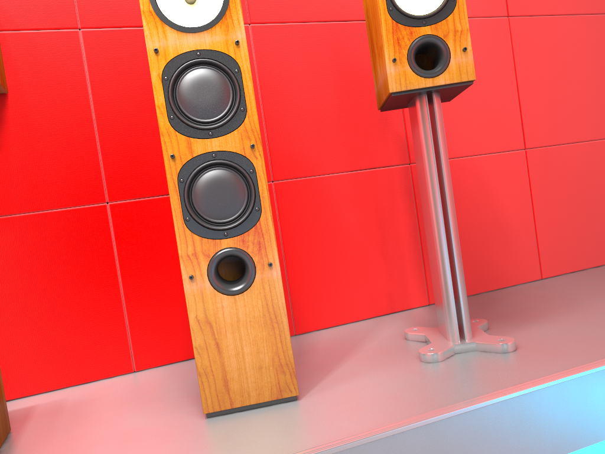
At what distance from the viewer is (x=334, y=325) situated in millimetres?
1732

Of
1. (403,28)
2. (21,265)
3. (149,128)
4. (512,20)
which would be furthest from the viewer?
(512,20)

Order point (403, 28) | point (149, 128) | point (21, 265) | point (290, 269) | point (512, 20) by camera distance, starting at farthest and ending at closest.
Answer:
point (512, 20) → point (290, 269) → point (149, 128) → point (21, 265) → point (403, 28)

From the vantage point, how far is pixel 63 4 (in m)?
1.48

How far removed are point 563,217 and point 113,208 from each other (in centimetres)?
165

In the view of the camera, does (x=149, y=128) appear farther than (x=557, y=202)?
No

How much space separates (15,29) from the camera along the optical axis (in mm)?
1439

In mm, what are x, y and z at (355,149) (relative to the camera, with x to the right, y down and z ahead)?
(180, -261, 1761)

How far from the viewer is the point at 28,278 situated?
1444mm

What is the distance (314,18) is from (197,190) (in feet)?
3.02

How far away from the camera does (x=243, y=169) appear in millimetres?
1091

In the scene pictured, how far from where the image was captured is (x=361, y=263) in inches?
69.4

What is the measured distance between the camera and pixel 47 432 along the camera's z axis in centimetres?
115

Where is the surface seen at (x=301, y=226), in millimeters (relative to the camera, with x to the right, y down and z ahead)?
(-5, -1, 1696)

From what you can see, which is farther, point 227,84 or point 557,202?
point 557,202

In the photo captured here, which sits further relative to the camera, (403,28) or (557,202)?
(557,202)

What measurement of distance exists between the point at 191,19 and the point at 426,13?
54 cm

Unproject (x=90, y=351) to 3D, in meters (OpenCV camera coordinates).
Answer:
(-0.60, 0.35, 1.49)

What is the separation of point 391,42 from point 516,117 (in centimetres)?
96

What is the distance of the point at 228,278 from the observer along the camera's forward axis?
1.32 metres

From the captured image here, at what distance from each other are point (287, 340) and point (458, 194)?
1.04 m

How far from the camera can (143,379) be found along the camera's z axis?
145 centimetres

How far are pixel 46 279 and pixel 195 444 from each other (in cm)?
75
